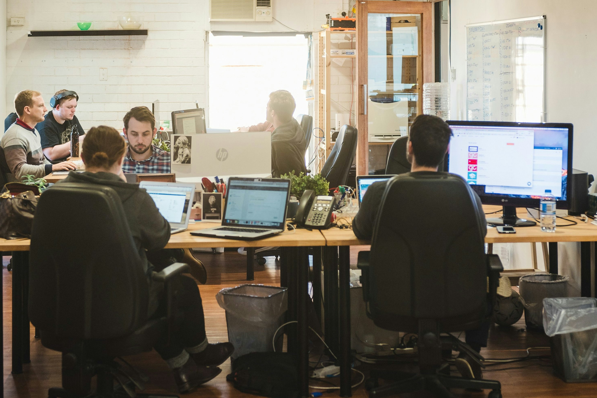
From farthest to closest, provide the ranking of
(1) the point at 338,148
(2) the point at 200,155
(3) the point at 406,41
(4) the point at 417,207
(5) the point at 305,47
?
(5) the point at 305,47 > (3) the point at 406,41 > (1) the point at 338,148 > (2) the point at 200,155 > (4) the point at 417,207

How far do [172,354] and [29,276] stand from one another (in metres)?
0.67

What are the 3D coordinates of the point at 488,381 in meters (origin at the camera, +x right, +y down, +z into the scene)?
(0.74, 0.71, 2.56)

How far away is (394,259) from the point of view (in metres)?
2.33

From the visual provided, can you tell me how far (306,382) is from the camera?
106 inches

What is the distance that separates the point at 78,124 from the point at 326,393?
4.45m

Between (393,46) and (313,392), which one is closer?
(313,392)

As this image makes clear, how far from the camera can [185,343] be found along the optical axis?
2.74m

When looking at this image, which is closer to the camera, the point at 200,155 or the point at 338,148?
the point at 200,155

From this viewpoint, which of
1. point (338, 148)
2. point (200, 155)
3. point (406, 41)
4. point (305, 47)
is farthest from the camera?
point (305, 47)

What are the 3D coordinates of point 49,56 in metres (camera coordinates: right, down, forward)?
(-2.59, -1.48, 6.89)

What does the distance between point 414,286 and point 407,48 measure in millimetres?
4232

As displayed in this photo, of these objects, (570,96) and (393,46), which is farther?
(393,46)

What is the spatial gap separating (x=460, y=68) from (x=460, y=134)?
252 centimetres

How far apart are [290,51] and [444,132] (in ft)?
17.4

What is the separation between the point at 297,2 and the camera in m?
7.03

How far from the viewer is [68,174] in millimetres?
2346

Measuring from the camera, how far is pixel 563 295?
341cm

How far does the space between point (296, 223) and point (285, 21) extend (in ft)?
15.0

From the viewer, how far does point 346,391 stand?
2.69 metres

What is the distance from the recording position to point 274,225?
2.84m

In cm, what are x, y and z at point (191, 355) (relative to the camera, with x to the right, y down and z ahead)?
(-45, 66, 279)

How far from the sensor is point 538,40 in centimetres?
385
